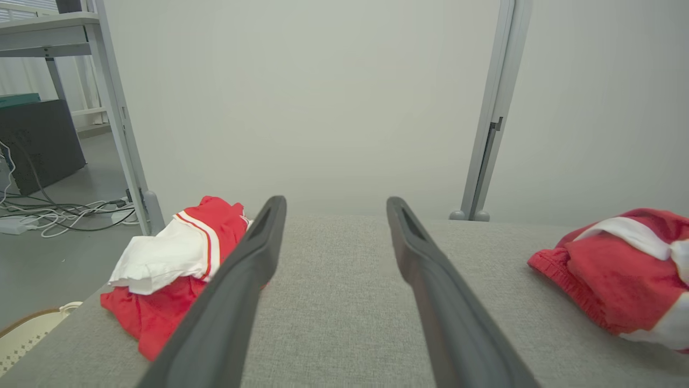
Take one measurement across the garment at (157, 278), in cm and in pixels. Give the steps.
Real size ~ 18.5 cm
Endpoints: (123, 327), (216, 197)
Size in pixels = sqrt((216 - 123)**2 + (327 - 197)**2) = 160 px
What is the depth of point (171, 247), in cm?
27.3
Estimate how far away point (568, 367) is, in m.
0.207
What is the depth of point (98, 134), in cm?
256.3
